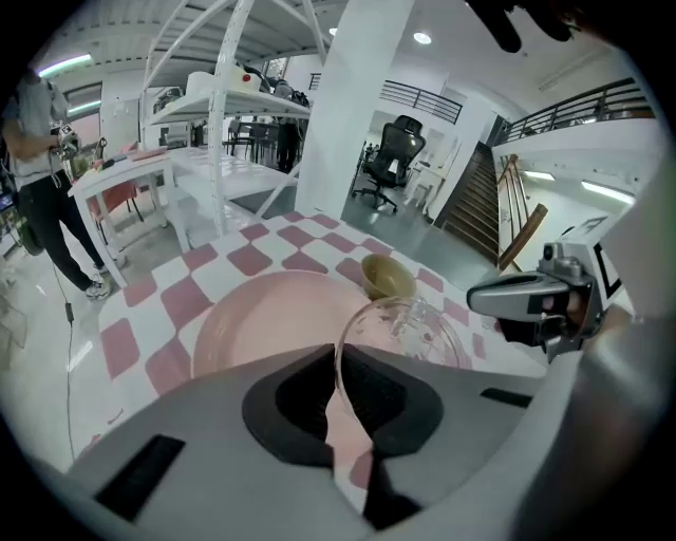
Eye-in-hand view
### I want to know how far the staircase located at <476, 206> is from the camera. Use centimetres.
238.1

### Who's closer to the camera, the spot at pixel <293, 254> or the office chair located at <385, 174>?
spot at pixel <293, 254>

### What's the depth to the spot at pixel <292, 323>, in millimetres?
217

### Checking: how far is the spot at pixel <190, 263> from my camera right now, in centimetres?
23.6

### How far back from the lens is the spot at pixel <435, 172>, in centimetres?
218.2

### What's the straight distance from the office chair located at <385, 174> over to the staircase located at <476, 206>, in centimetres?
225.5

